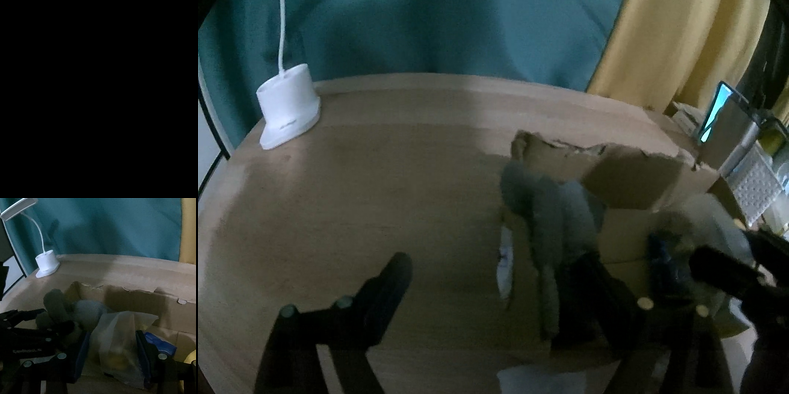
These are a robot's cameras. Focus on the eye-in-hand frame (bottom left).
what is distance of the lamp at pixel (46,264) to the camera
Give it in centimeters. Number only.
46.3
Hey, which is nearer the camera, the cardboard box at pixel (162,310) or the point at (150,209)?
cardboard box at pixel (162,310)
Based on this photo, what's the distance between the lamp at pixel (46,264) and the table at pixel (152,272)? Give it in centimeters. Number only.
40.2
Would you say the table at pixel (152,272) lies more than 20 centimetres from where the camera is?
yes
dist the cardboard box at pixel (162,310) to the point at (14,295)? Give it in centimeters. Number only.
52.2
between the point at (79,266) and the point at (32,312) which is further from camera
point at (79,266)
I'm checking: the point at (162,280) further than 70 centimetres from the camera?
no
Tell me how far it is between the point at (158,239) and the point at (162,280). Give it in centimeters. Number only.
15.4
